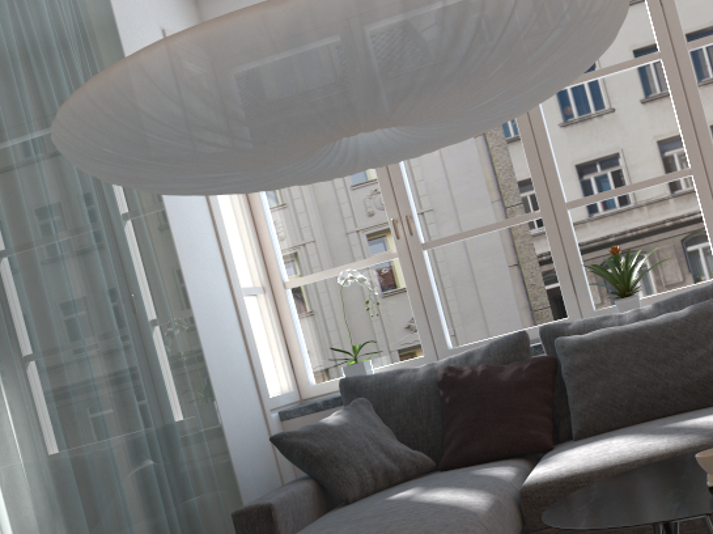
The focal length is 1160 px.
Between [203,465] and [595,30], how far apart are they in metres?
2.34

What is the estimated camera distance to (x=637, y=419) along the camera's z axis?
419 centimetres

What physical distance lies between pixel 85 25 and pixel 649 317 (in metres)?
2.39

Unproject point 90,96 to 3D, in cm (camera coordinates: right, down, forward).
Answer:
(-55, -35, 251)

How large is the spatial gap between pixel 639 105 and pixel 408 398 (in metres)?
56.6

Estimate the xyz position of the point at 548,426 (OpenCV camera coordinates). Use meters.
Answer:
(0.72, 0.60, 4.29)

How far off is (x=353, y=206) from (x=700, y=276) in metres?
19.4

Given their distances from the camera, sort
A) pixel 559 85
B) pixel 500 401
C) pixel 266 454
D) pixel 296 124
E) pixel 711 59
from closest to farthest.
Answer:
pixel 296 124 < pixel 559 85 < pixel 500 401 < pixel 266 454 < pixel 711 59

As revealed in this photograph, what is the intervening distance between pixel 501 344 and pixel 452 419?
1.30ft

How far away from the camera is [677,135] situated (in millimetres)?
57744

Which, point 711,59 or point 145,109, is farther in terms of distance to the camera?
point 711,59

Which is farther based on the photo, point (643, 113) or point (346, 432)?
point (643, 113)

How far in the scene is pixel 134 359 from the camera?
4.03m

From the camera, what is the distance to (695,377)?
13.6 feet

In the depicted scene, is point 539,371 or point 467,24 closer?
point 467,24

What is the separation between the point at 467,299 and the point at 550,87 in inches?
2345

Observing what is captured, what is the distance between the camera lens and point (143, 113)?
2500mm

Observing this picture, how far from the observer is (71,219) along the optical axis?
390cm

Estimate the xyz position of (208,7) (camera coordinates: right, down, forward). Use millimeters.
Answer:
(-687, -1219, 5621)

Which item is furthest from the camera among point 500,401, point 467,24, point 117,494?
point 500,401

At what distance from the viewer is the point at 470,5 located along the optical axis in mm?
2363

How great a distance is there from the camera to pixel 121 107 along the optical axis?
8.20ft

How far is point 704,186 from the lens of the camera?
4.98 meters
